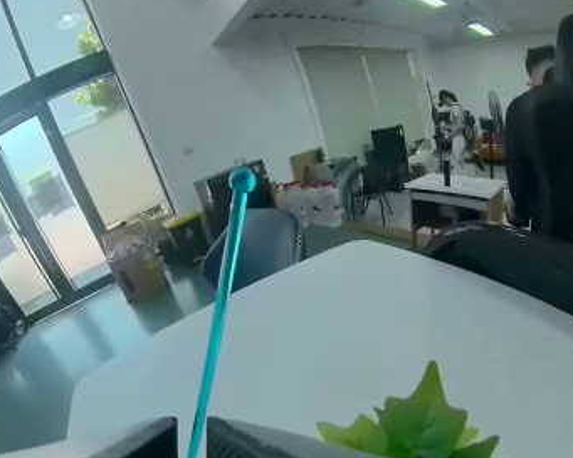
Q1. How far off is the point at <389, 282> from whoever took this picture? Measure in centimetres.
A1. Estimated at 38.8 cm.

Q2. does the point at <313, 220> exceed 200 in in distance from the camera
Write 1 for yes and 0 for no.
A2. 0

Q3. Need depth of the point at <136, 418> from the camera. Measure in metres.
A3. Close to 0.197 m.

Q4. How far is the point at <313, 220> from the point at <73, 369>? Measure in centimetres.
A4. Close to 279.1 cm.

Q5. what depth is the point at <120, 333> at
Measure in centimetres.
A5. It's 163.4 cm away.

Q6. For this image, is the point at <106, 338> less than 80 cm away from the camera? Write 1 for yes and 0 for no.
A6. 0

